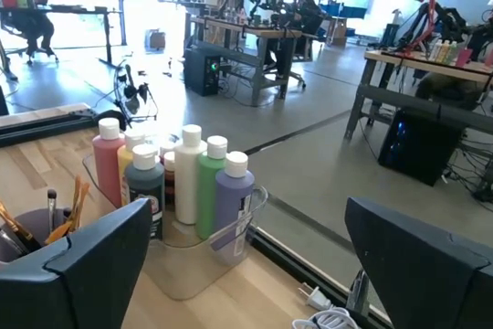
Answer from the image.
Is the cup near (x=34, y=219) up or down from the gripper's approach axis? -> Down.
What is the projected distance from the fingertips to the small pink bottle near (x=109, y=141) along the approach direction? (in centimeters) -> 31 cm.
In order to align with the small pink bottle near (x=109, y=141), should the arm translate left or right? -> Left.
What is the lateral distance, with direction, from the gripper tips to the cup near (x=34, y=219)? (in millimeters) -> Left by 213 mm.
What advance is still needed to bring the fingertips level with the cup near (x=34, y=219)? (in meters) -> 0.17 m.
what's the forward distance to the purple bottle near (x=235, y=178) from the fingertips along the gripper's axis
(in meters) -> 0.24 m.
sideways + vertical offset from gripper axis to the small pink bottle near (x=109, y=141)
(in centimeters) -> Left by 18 cm / down by 6 cm.
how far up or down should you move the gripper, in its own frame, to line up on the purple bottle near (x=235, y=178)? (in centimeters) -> Down by 9 cm.
